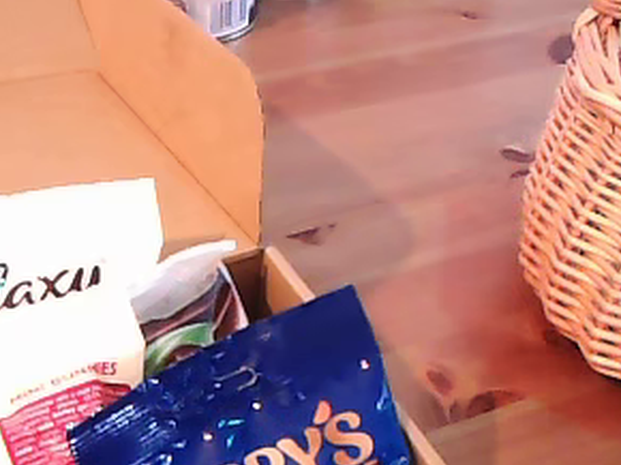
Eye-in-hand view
I'd like the distance from the camera to the blue bag at (251,455).
29.9 cm
Okay, point (3,431) versus point (532,178): which one's closer to the camera?
point (3,431)
How far away does point (142,230) sit from the point where this was shot?
34.3 cm
Please compare point (390,88) and point (562,183) and say which is nearer to the camera.
point (562,183)
Hey, which is nearer the camera, point (225,206) or point (354,251)?
point (225,206)
need distance the blue bag at (251,455) to point (562,183)
18.9 cm
